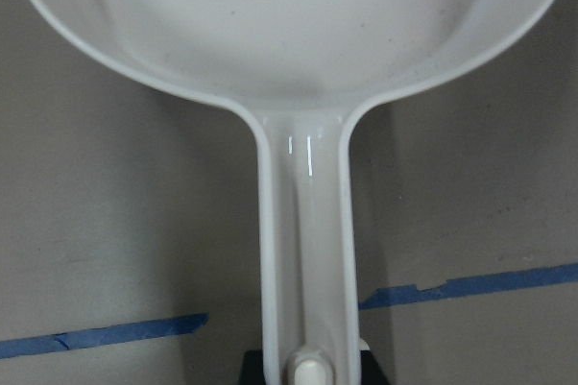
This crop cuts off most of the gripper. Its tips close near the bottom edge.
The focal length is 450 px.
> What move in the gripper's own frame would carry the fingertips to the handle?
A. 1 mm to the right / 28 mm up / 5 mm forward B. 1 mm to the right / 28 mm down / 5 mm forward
A
